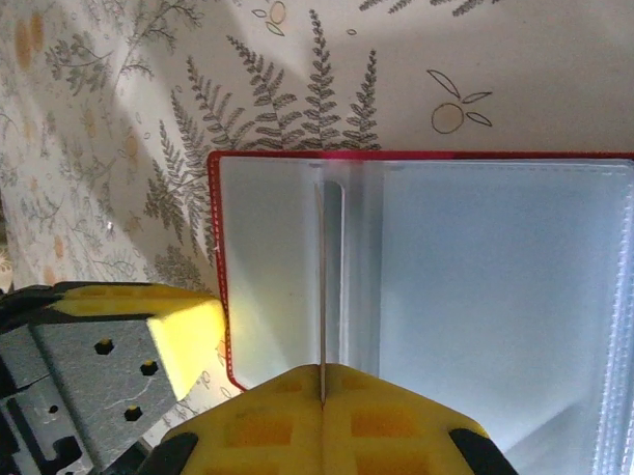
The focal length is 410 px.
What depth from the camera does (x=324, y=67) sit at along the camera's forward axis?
5.03 inches

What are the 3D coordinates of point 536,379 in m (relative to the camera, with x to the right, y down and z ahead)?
(0.049, 0.031, 0.089)

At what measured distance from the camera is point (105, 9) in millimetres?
219

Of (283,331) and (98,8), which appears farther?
(98,8)

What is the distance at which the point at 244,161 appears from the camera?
15.0 centimetres

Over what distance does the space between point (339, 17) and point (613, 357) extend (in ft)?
0.369

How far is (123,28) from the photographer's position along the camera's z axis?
208 mm

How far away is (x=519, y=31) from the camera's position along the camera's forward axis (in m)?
0.090

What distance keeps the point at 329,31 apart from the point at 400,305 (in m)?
0.086

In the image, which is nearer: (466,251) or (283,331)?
(466,251)

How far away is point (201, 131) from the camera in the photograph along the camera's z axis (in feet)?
0.577

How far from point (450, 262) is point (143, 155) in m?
0.178

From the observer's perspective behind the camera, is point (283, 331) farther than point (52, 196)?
No

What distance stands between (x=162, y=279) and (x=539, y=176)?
0.193m

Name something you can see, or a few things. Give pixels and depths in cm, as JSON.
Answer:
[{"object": "open holder", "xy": [480, 297], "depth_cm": 9.4}]

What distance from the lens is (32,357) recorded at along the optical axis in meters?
0.135

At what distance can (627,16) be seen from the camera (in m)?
0.078

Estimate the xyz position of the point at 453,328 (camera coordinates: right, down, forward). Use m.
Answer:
(0.034, 0.022, 0.099)
